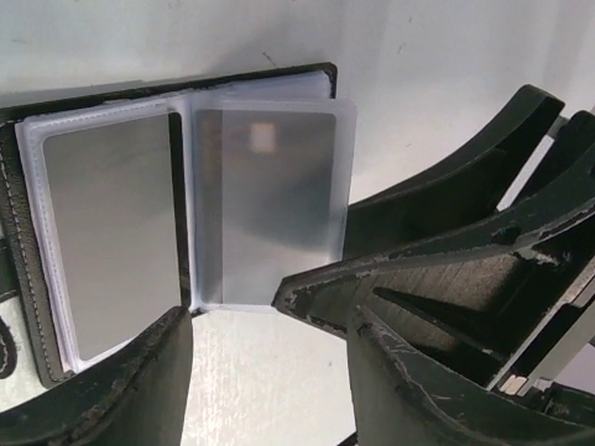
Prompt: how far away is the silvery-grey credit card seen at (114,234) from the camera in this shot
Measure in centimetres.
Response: 19.0 centimetres, roughly.

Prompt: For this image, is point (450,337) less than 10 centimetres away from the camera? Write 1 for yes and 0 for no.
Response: 0

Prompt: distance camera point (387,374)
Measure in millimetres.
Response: Roughly 94 millimetres from the viewpoint.

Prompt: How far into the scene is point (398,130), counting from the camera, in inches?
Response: Its depth is about 12.6 inches.

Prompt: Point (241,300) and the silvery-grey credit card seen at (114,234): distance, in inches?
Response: About 2.5 inches apart.

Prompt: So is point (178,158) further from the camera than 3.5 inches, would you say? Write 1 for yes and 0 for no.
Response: 1

